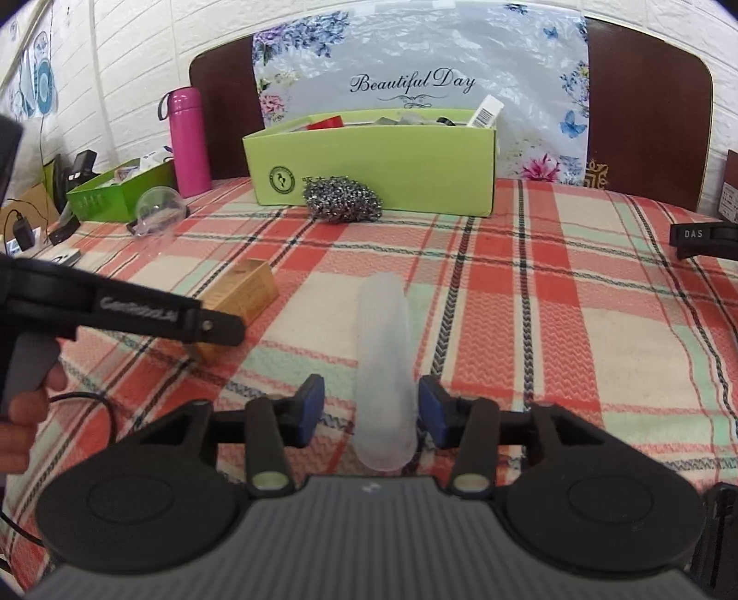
1. The surface at [146, 208] is how far from the camera?
about 0.346 metres
2. How far do you reckon the surface at [217, 403] is from the surface at [146, 208]?
about 0.307 metres
3. The surface at [395, 426] and the surface at [415, 162]: which one is nearer to the camera?
the surface at [395, 426]
4. Give me the range from the camera to the surface at [501, 79].
about 0.349 metres
5. How far back from the lens is the surface at [217, 403]?
about 0.173 metres
6. Determine whether the surface at [322, 52] is positioned at a distance of less than 0.7 metres from the camera.
yes
7. How far from the camera would you say the surface at [94, 423] is?
about 0.157 metres
8. Say how far the surface at [94, 423] is from the surface at [395, 426].
about 0.192 metres
